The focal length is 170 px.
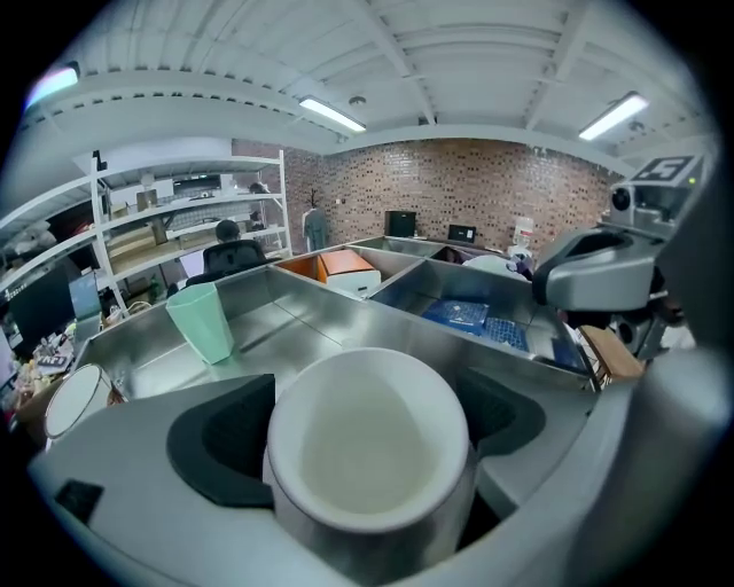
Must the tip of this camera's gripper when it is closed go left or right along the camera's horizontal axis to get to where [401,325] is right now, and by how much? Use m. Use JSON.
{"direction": "right", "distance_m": 0.023}

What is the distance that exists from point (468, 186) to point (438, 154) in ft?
2.307

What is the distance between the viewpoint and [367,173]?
9.587ft

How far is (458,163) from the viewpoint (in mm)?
2151

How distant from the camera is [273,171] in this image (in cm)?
382.6

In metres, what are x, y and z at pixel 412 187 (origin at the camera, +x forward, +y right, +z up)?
(2.648, 0.746, 1.727)

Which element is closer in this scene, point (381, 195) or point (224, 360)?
point (224, 360)

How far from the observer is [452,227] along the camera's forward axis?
225.1 centimetres

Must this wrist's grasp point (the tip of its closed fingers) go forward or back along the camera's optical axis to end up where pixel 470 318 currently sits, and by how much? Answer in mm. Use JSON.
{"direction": "forward", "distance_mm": 130}

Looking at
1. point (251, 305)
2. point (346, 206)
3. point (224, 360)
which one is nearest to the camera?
point (224, 360)

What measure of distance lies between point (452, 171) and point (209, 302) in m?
3.167

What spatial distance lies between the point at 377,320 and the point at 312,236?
3.800 meters

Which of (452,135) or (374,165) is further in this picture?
(374,165)

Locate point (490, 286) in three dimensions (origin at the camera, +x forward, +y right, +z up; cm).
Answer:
(27.3, 21.8, 0.6)

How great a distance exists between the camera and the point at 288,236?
2110 millimetres

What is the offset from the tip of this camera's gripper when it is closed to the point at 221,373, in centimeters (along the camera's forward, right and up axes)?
(5.2, -18.7, -5.0)

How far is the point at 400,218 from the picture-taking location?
251.8cm

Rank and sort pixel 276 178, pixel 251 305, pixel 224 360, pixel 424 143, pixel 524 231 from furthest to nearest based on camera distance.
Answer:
pixel 276 178 → pixel 424 143 → pixel 524 231 → pixel 251 305 → pixel 224 360

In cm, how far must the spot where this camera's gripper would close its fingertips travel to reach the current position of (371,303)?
7.5

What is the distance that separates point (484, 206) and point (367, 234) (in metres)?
2.155

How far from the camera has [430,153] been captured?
2279 mm

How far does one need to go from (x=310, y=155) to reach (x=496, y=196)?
12.697 ft

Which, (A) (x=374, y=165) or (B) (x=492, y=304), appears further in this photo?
(A) (x=374, y=165)

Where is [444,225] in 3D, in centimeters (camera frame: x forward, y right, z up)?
(264.0, 125.8, 105.9)

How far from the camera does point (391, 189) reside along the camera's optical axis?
2835mm

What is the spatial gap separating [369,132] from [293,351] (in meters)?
3.775

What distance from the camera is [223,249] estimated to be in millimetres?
673
